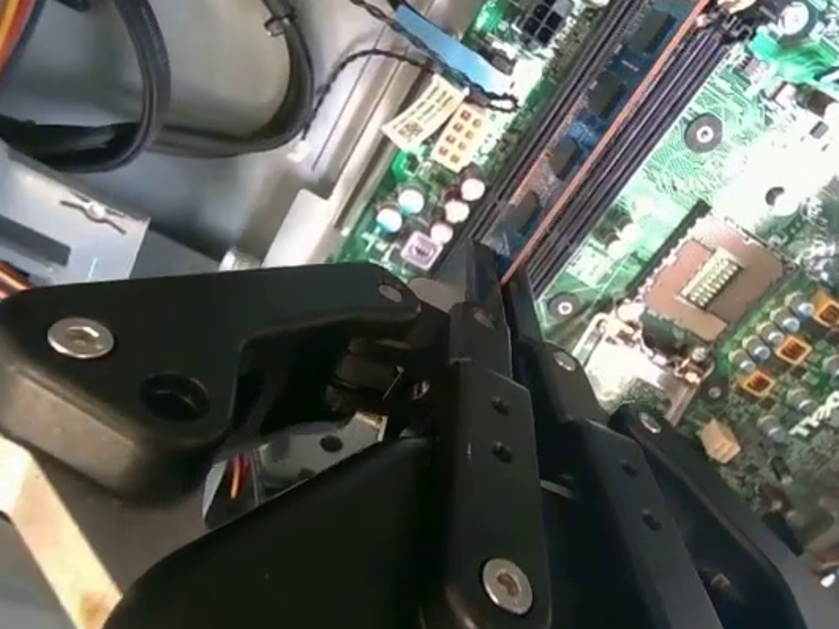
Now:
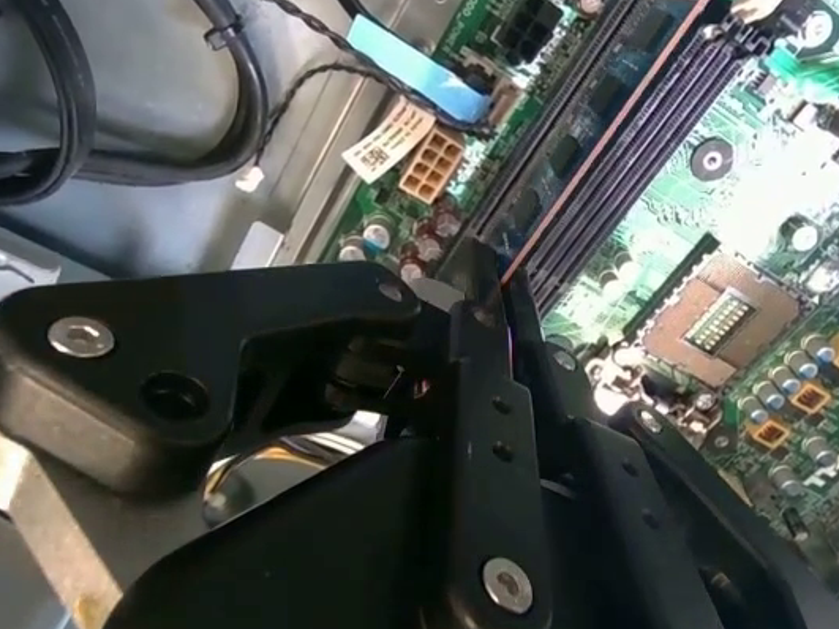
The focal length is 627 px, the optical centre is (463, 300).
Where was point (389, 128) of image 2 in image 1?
[423, 105]
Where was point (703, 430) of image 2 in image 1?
[697, 380]
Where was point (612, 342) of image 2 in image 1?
[616, 298]
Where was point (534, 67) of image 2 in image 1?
[549, 51]
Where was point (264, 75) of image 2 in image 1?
[312, 58]
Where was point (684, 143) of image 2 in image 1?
[680, 118]
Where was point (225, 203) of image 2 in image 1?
[276, 172]
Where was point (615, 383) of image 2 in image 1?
[618, 335]
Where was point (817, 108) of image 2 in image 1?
[796, 87]
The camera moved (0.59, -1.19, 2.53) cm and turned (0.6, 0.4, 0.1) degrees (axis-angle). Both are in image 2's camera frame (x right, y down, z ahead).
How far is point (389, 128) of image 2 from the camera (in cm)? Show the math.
Same point in image 1: (423, 105)
Lens distortion: small
Corrected for the turn = (423, 105) rotated by (-0.6, -0.4, -0.1) degrees = (418, 112)
Parallax in x = 418 - 389 = 29 px
Pixels from centre = 418 - 463 = -45 px
Depth = (focal length · move right - pixels from centre · move ahead) / parallax = (627 · 0.59 - (-45) · 2.53) / 29 = (369.93 - (-113.85)) / 29 = 483.78 / 29 = 16.7 cm
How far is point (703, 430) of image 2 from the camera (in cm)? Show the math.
Same point in image 1: (697, 380)
Lens distortion: small
Corrected for the turn = (697, 380) rotated by (-0.6, -0.4, -0.1) degrees = (692, 386)
Parallax in y = 386 - 430 = -44 px
Pixels from centre = 386 - 300 = 86 px
Depth = (focal length · move down - pixels from centre · move ahead) / parallax = (627 · (-1.19) - 86 · 2.53) / (-44) = (-746.13 - 217.58) / (-44) = -963.71 / (-44) = 21.9 cm
